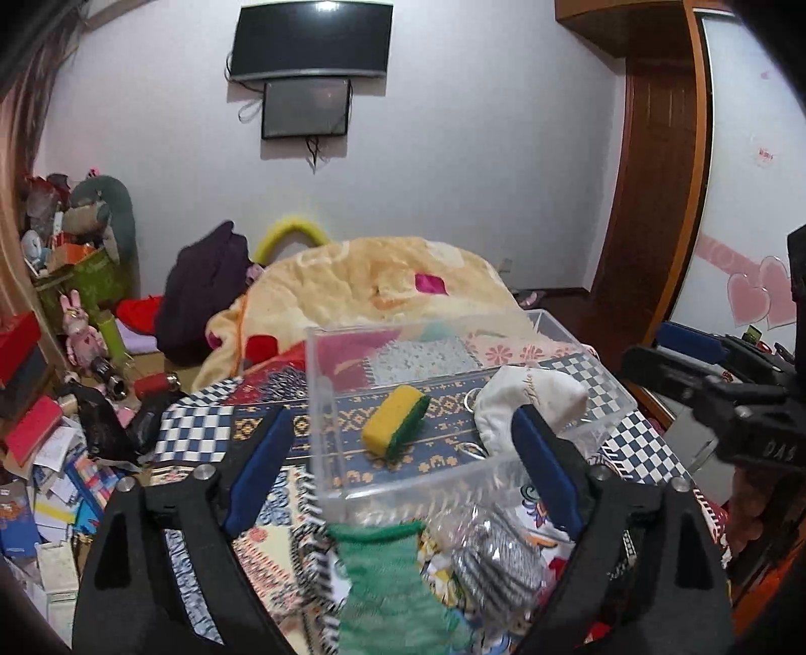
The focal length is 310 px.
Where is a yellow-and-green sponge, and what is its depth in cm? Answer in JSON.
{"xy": [395, 422], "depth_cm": 23.3}
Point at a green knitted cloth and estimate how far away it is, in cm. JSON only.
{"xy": [390, 579], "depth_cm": 12.4}
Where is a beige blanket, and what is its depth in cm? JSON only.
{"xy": [382, 287], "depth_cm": 75.8}
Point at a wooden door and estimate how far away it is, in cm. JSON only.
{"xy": [650, 176], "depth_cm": 139.5}
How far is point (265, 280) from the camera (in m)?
0.76
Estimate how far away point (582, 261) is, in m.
2.10
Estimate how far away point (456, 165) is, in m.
1.48
